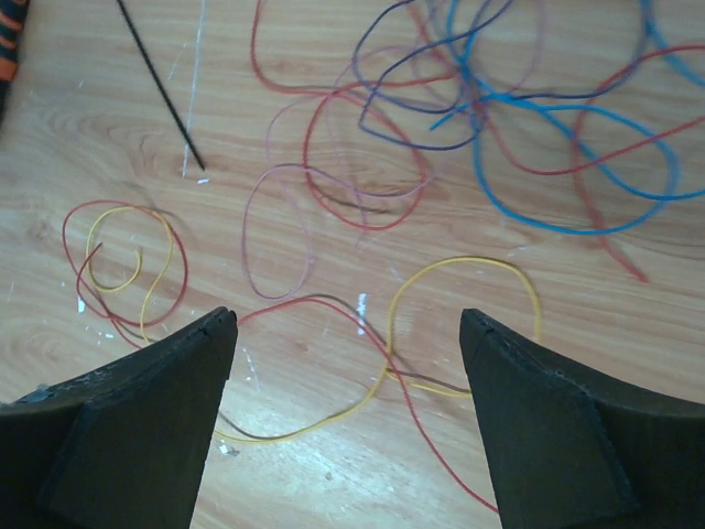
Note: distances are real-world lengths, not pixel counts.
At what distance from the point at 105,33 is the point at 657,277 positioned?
442 millimetres

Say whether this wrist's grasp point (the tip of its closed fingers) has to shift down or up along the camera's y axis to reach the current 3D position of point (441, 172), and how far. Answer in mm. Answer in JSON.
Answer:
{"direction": "up", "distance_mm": 73}

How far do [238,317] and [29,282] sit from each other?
230 millimetres

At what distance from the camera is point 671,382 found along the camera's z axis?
211 millimetres

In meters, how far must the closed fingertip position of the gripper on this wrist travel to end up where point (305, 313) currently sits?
0.139

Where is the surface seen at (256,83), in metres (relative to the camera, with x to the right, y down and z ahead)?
(-0.067, -0.128, 0.305)

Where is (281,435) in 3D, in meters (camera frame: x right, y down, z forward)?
(-0.046, 0.118, 0.289)

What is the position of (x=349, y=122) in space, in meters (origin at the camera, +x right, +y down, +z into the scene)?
(0.000, -0.090, 0.278)

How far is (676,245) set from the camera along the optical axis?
0.212 meters

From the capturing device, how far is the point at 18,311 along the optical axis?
39.2cm

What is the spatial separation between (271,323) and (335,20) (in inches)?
8.20

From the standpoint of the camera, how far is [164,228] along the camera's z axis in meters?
0.331

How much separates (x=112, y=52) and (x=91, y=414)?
0.386 metres

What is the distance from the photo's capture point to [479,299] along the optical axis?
0.246 meters

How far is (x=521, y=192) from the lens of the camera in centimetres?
23.9

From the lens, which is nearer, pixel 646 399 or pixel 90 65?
pixel 646 399

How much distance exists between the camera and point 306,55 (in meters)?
0.291

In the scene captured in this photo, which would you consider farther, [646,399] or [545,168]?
[545,168]

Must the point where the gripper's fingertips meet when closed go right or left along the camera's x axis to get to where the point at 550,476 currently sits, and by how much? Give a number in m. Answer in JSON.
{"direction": "right", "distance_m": 0.046}

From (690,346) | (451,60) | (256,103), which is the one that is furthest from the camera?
(256,103)

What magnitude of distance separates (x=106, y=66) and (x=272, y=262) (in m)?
0.235

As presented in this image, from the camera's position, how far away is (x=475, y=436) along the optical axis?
0.801 feet

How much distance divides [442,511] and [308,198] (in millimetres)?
209

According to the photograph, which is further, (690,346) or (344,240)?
(344,240)

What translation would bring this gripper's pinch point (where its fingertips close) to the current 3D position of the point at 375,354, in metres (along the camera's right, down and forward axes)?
(0.022, 0.038, 0.118)

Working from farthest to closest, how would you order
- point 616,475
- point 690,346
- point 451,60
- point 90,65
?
point 90,65, point 451,60, point 690,346, point 616,475

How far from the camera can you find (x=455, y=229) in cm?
25.2
